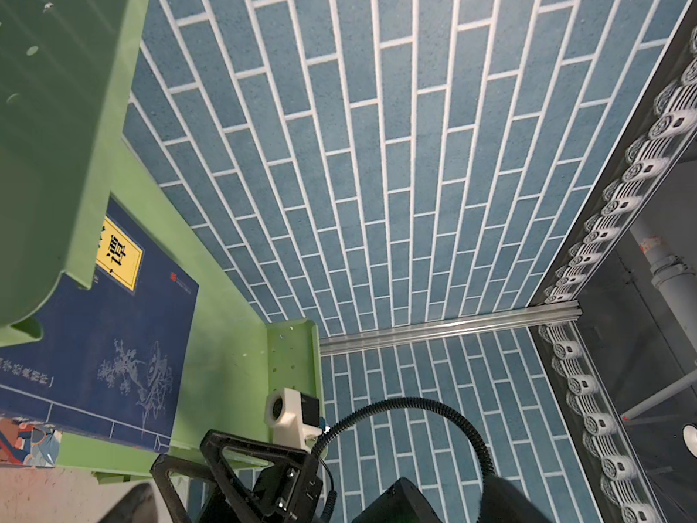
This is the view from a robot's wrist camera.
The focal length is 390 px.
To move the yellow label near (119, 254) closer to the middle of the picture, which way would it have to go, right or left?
right

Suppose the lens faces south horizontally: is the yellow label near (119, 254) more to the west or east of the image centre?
east

